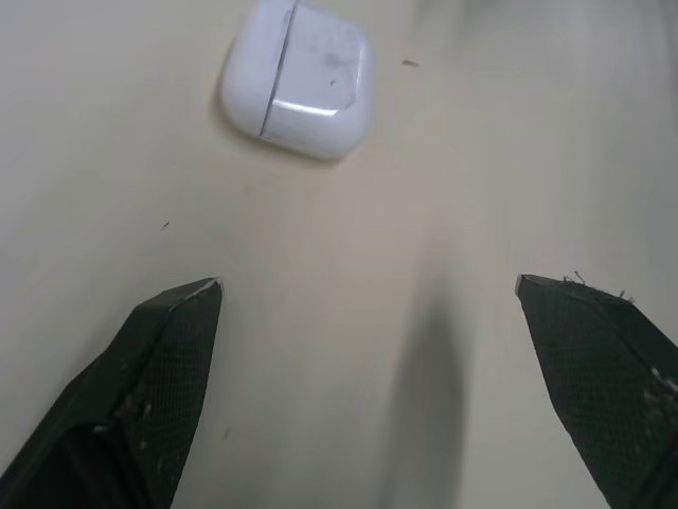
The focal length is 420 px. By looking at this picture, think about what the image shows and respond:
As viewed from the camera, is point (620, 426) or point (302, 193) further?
point (302, 193)

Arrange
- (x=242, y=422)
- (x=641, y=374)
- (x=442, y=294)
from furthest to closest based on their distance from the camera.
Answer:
(x=442, y=294)
(x=242, y=422)
(x=641, y=374)

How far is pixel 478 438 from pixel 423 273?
0.047 m

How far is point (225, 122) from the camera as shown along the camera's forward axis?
0.127 metres

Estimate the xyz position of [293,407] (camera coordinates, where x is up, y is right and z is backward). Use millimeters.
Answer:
(-36, -11, -97)

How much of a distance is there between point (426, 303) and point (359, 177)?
0.150 feet

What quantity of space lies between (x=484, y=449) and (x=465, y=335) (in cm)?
3.0

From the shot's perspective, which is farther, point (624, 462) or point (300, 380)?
point (300, 380)

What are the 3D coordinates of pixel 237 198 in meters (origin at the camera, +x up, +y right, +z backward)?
(0.016, -0.029, -0.118)

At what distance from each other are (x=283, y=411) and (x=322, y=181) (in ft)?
0.222

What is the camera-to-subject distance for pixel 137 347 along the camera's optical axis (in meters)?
0.064

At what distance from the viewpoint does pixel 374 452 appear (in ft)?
0.326

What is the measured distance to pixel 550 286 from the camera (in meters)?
0.088

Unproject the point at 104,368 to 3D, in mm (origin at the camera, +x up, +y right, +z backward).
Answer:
(-17, -36, -62)

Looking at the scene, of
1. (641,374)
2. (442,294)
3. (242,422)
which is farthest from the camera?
(442,294)

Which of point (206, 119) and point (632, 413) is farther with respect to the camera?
point (206, 119)

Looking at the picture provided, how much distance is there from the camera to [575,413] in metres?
0.075

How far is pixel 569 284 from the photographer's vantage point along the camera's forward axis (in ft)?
0.283

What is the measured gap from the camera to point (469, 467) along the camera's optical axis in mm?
105

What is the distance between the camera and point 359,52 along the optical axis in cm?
13.0

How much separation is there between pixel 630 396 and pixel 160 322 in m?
0.075

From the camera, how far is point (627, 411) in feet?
0.209
